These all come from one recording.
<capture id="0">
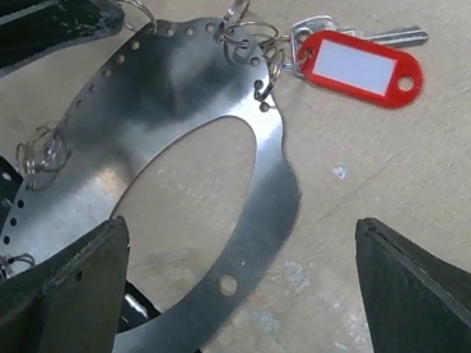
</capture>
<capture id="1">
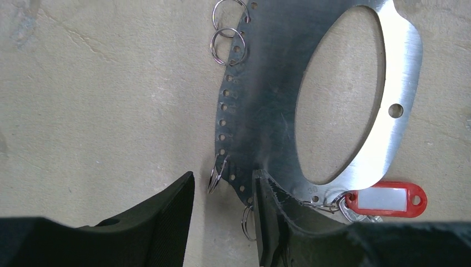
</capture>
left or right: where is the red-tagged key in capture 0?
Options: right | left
right
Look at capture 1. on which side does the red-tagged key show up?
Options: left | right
right
